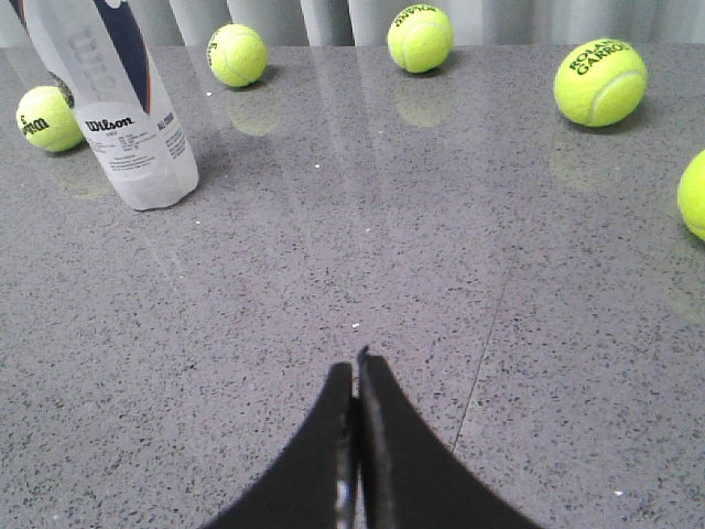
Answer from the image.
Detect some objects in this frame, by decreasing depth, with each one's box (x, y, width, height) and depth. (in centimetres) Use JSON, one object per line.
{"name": "yellow tennis ball", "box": [207, 24, 61, 63], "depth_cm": 59.1}
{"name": "yellow tennis ball", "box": [15, 86, 69, 66], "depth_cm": 54.3}
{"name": "yellow tennis ball", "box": [387, 3, 67, 70], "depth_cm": 52.7}
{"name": "yellow tennis ball", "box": [554, 39, 94, 88], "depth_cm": 39.9}
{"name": "white and blue bottle", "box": [10, 0, 188, 210], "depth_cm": 36.3}

